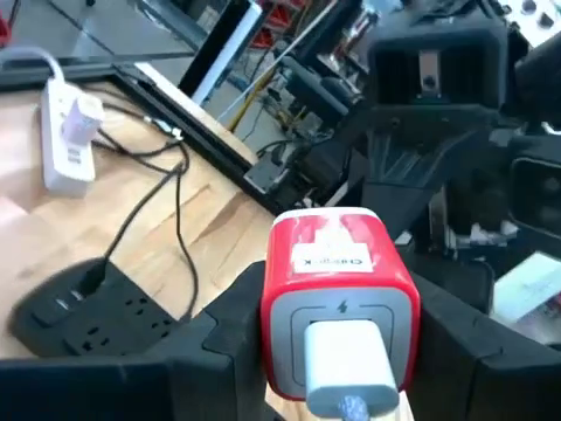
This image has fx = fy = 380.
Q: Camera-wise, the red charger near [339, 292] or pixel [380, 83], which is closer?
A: The red charger near [339, 292]
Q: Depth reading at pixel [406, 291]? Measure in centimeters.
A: 7.4 centimetres
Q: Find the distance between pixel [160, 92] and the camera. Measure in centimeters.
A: 72.4 centimetres
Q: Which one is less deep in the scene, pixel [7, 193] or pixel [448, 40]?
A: Pixel [448, 40]
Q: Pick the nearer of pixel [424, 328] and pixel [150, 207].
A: Pixel [424, 328]
